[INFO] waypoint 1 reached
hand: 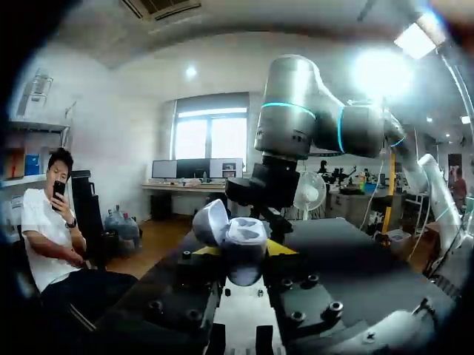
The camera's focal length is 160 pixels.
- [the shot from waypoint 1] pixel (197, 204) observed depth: 2.92 metres
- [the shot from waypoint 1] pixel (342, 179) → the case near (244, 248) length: 2.00 metres
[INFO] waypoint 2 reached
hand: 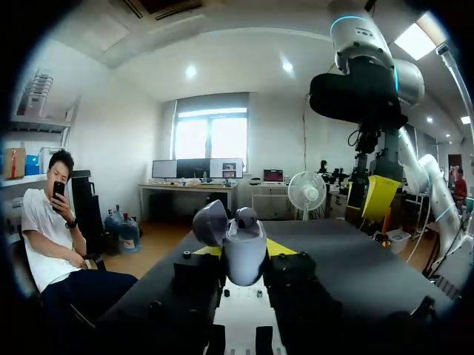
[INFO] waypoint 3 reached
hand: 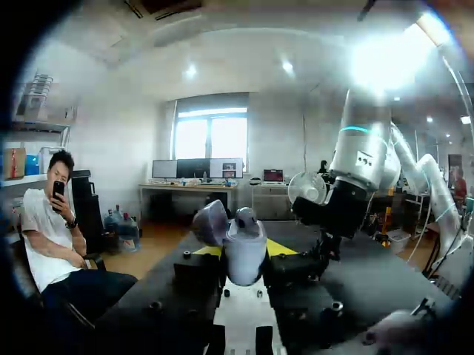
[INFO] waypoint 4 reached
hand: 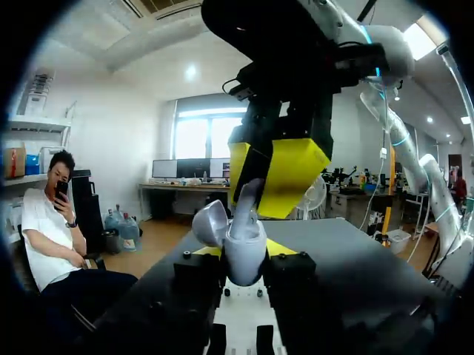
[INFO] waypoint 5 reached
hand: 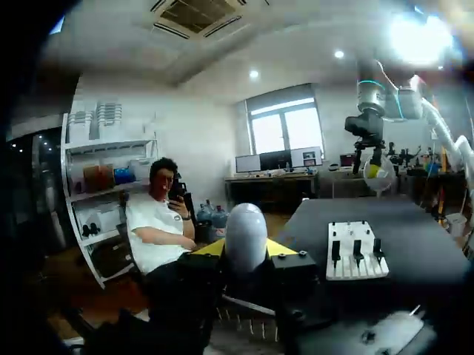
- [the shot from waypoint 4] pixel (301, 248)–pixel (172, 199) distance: 3.03 metres
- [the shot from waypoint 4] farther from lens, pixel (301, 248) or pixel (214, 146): pixel (214, 146)
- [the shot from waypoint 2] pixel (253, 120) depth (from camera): 2.81 metres
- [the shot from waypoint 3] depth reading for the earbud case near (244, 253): 0.09 metres
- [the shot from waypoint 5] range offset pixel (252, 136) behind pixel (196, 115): 0.90 metres
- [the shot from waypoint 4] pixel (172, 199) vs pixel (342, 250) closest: pixel (342, 250)
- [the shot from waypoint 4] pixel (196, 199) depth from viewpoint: 2.92 metres
